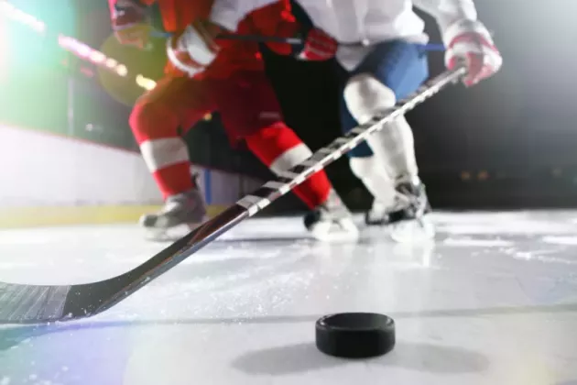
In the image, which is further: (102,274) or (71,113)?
(71,113)

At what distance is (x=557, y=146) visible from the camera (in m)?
2.08

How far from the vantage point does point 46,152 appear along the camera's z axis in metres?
1.89

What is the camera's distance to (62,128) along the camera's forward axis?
74.2 inches

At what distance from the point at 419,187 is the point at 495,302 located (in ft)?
2.70

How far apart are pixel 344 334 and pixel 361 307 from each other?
0.75ft

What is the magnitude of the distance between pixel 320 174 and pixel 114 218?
868mm

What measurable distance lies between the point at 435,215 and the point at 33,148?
1633 millimetres

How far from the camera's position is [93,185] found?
196 cm

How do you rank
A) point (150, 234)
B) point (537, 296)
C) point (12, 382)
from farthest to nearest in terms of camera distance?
point (150, 234), point (537, 296), point (12, 382)

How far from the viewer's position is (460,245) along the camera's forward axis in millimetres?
1360

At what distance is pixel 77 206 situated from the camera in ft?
6.57

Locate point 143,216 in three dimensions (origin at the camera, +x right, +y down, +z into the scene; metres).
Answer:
(-0.44, 0.07, 1.57)

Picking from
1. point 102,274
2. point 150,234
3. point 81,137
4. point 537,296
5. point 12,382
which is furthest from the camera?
point 81,137

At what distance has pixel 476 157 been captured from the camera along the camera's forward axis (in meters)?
2.11

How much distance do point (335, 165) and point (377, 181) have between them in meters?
0.22

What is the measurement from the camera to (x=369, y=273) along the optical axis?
0.97 metres

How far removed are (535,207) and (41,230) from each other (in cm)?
210

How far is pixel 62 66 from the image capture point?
1.79 m

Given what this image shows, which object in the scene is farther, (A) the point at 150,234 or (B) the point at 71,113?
(B) the point at 71,113

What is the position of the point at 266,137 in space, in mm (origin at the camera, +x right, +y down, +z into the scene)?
(-70, -172, 1599)

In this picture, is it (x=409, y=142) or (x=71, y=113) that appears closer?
(x=409, y=142)

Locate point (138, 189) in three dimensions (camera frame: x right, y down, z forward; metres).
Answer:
(-0.54, -0.01, 1.84)
